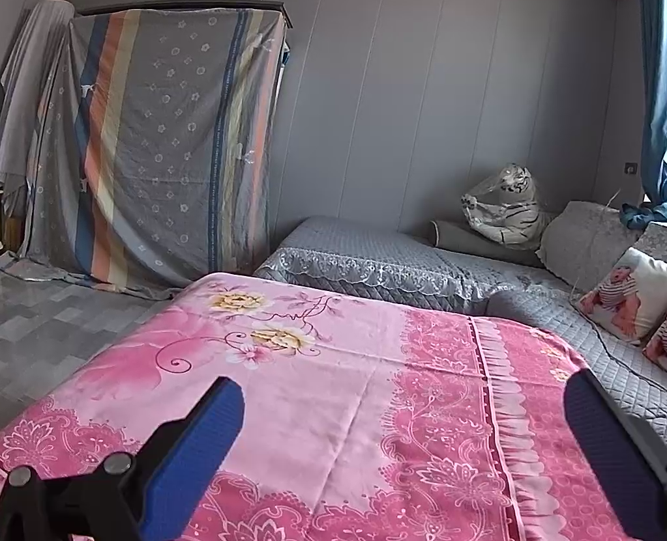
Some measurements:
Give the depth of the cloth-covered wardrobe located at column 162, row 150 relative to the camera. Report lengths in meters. 1.987 meters.
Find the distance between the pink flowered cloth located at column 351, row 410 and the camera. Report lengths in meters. 0.444 meters.
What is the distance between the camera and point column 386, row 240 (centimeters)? 218.8 centimeters.
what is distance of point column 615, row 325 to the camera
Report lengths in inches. 47.4 inches.
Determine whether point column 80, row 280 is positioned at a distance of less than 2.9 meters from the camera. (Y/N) Y.
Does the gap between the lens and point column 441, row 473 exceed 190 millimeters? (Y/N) Y.
